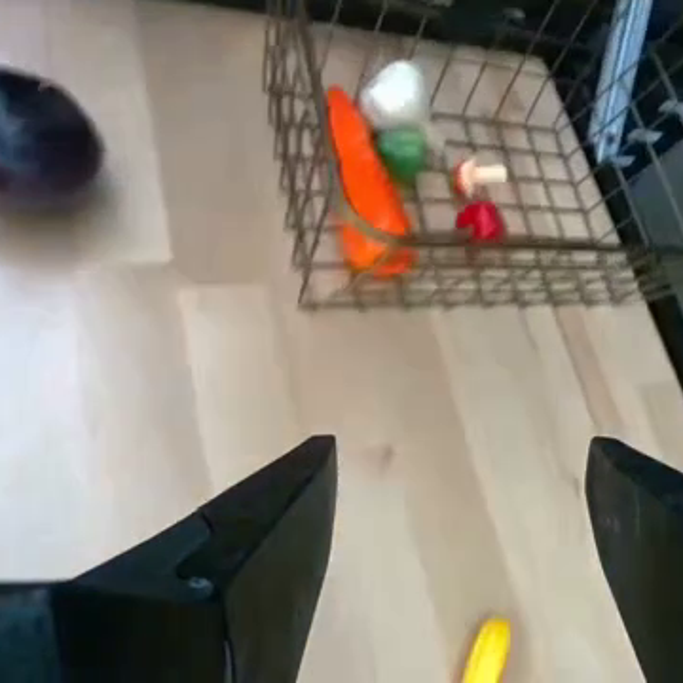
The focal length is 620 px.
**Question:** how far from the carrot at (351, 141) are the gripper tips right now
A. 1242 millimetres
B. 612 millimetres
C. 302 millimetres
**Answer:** C

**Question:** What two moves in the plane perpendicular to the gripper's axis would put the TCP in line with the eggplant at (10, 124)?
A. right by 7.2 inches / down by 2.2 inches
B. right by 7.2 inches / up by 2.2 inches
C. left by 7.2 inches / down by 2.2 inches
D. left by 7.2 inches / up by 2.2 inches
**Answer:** D

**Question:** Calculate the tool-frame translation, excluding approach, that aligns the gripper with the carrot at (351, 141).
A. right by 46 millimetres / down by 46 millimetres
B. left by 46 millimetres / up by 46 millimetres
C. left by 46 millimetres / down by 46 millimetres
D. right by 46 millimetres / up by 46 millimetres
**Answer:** B

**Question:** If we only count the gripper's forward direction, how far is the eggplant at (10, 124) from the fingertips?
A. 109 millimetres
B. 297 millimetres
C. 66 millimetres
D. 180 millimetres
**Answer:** D

